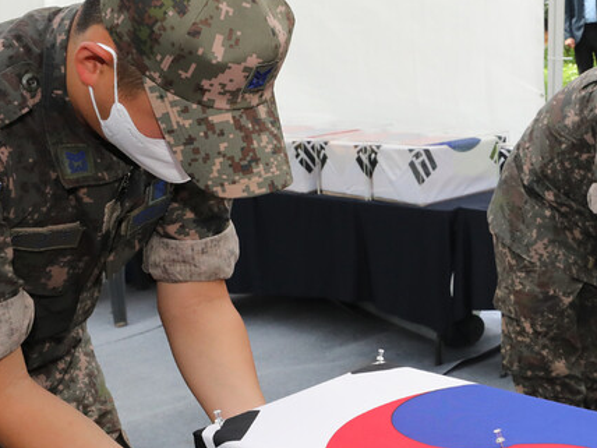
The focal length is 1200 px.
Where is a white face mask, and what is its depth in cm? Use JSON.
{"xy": [135, 137], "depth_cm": 119.4}
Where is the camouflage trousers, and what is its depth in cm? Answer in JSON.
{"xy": [554, 331], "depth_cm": 221.3}
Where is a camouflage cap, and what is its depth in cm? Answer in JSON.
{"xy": [205, 55], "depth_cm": 111.0}
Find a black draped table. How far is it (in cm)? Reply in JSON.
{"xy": [427, 264], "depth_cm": 340.6}
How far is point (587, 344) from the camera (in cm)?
225.8
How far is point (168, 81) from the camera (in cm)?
112.9
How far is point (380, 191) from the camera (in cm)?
352.7
